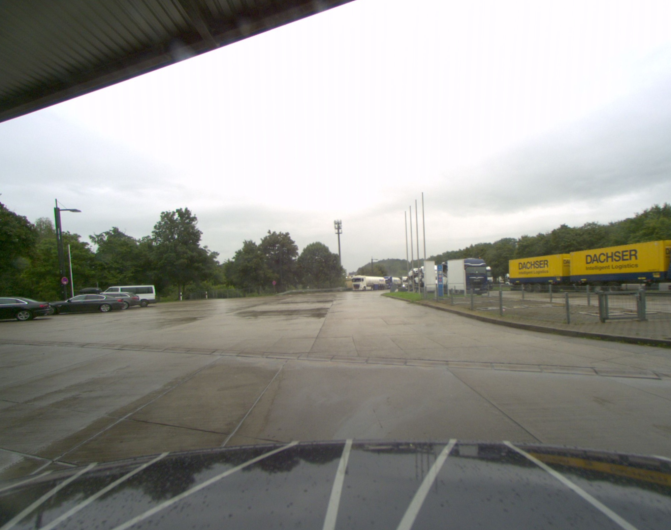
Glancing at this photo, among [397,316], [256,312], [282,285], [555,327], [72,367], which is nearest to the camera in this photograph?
[72,367]

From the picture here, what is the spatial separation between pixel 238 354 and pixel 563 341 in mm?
8235

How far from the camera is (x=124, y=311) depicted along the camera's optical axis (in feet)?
81.4

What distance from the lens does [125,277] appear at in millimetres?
39993

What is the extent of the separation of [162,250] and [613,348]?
45468 mm

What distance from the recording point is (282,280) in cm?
6592

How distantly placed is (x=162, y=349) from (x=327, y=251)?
58.0 metres

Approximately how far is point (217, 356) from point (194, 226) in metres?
41.5

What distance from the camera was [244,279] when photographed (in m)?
55.7

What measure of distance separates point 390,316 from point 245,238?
4741 cm

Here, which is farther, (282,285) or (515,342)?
(282,285)

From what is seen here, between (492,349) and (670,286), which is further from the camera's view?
(670,286)

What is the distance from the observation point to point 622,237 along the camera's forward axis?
3959 cm

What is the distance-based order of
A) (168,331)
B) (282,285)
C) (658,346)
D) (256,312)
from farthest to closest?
(282,285) → (256,312) → (168,331) → (658,346)

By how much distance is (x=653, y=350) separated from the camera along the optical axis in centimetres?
602

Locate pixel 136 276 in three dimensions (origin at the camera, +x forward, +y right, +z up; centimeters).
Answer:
(4255, -2664, -171)

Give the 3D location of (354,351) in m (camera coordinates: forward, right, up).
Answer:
(7.39, 0.47, -2.12)

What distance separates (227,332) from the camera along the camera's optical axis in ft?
36.9

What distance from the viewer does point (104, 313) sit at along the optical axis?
22.9 metres

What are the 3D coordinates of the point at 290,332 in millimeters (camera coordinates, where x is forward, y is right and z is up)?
(10521, -1525, -2351)

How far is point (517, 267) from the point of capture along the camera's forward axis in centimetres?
3555

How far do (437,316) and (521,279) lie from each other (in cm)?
2705

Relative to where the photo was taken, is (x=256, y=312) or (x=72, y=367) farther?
(x=256, y=312)
